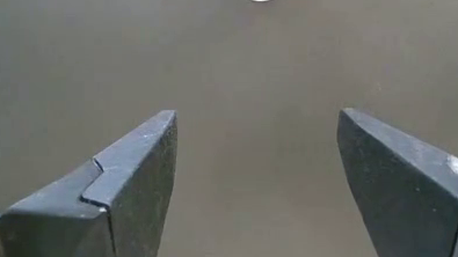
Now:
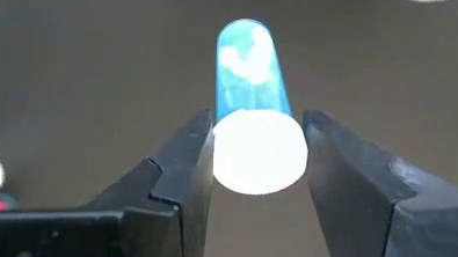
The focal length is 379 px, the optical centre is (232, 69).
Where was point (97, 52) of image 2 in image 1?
[48, 43]
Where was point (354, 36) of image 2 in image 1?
[237, 38]
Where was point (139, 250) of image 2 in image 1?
on the gripper
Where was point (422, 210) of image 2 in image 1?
on the gripper
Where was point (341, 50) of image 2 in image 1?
[228, 48]
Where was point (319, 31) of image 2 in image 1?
[213, 34]
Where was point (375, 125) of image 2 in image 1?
[251, 112]
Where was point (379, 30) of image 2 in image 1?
[255, 35]
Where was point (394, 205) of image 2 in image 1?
on the gripper
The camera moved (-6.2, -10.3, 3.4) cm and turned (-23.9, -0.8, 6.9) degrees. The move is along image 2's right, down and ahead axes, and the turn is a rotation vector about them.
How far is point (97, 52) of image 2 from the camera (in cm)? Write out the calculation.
In image 1: (48, 43)
Lens distortion: small
With the camera's turn undone = (48, 43) rotated by (23.9, 0.8, -6.9) degrees = (22, -103)
Disparity in y = -103 - 52 = -155 px
Pixels from centre = -103 - 69 = -172 px
Depth = (focal length × move down - pixels from centre × move ahead) / disparity = (379 × (-10.3) - (-172) × 3.4) / (-155) = (-3903.7 - (-584.8)) / (-155) = -3318.9 / (-155) = 21.4 cm
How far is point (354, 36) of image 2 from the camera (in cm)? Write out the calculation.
In image 1: (237, 38)
Lens distortion: small
With the camera's turn undone = (237, 38) rotated by (23.9, 0.8, -6.9) degrees = (229, -138)
Disparity in y = -138 - 36 = -174 px
Pixels from centre = -138 - 69 = -207 px
Depth = (focal length × move down - pixels from centre × move ahead) / disparity = (379 × (-10.3) - (-207) × 3.4) / (-174) = (-3903.7 - (-703.8)) / (-174) = -3199.9 / (-174) = 18.4 cm
